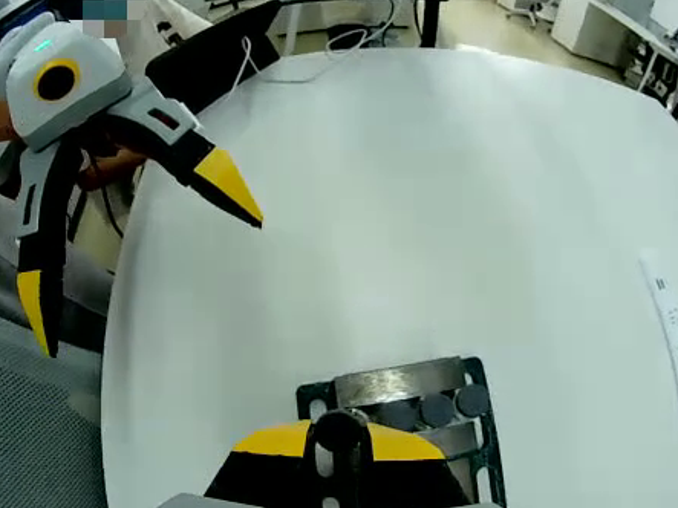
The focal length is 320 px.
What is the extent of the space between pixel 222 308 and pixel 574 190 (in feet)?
1.33

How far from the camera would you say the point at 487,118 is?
37.6cm

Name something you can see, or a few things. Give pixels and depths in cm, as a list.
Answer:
- dark rubber stopper (342,433): 11.2 cm

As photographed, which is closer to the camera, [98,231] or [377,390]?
[377,390]

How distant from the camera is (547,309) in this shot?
0.796ft

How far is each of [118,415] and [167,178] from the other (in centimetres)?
26.5

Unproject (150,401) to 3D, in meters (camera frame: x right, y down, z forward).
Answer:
(-0.154, 0.119, 0.214)

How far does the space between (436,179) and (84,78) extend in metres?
0.31

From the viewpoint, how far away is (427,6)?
0.55 meters

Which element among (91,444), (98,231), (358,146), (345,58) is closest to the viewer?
(91,444)

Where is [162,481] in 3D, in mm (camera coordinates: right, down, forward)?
(-137, 176, 180)

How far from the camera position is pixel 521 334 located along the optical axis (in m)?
0.23

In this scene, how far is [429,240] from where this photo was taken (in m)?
0.28

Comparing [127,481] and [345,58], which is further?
[345,58]

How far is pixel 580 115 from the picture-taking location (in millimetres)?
402

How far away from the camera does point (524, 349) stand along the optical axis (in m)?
0.23

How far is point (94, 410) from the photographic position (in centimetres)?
21.8

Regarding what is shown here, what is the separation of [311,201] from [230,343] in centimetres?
15.1
